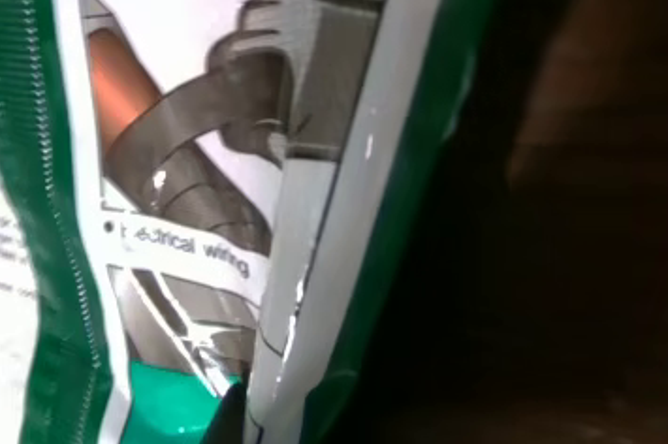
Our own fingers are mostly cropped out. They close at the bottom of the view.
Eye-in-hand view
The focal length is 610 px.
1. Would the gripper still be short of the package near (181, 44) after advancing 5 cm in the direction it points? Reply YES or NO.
NO.
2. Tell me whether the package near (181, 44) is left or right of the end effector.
left
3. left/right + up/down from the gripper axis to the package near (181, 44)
Left: 1.2 cm, then up: 5.6 cm.
